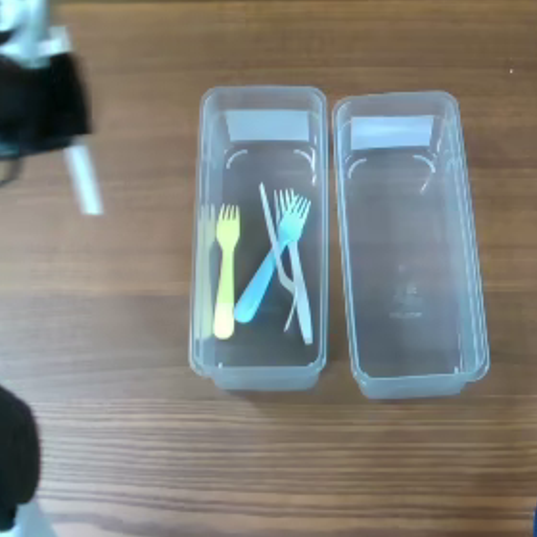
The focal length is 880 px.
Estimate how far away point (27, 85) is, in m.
0.647
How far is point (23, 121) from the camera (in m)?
0.657
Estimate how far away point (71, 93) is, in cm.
68.6
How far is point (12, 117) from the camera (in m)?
0.640
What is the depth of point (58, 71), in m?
0.686
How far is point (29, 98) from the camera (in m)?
0.649
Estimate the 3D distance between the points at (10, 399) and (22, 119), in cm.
24.9
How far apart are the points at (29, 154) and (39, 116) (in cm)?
5.4
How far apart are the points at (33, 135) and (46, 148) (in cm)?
2.6
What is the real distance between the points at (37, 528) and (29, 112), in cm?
30.6
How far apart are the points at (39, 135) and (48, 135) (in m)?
0.008
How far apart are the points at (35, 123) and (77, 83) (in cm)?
4.7
